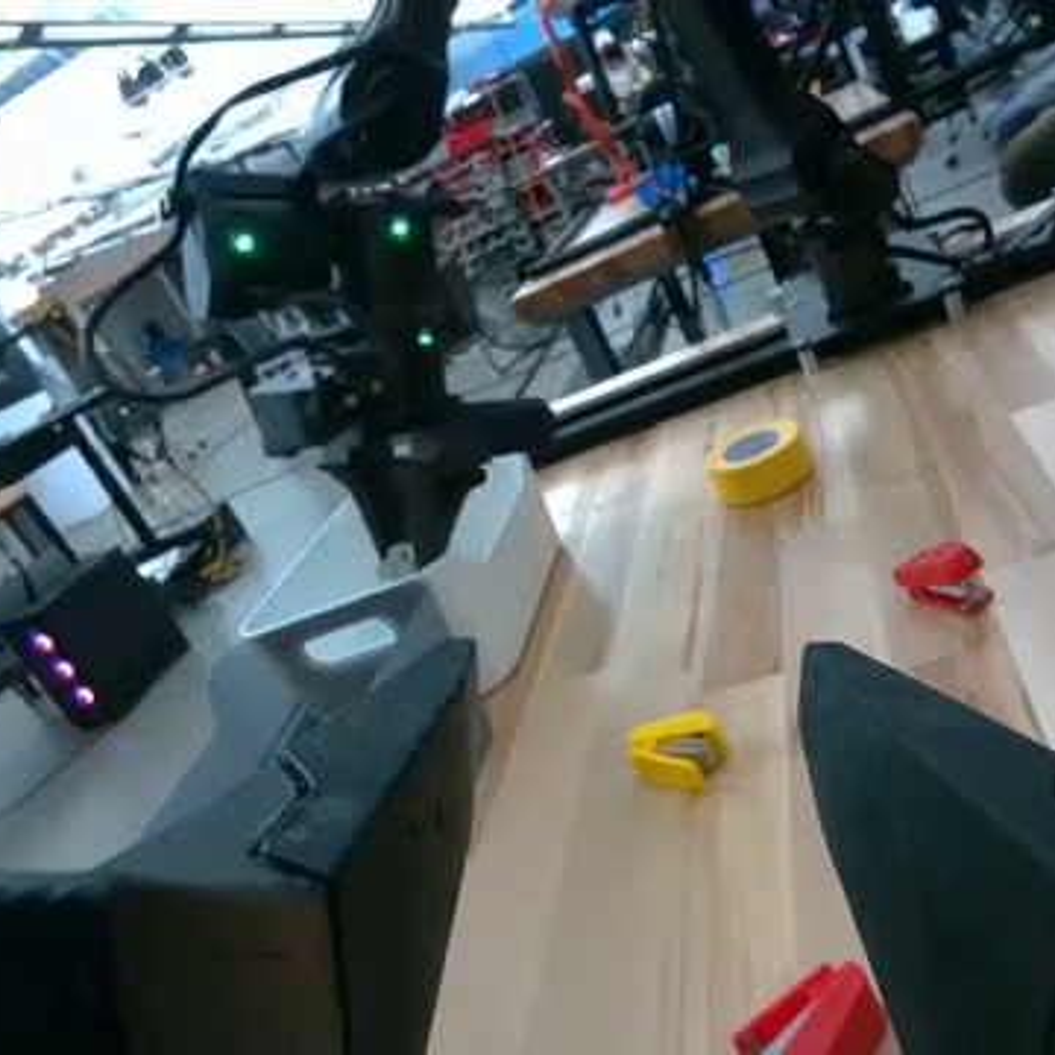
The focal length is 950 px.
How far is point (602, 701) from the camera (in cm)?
46.1
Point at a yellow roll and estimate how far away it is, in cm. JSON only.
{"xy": [754, 464], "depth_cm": 56.2}
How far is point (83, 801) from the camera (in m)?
2.929
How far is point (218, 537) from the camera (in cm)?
430.1
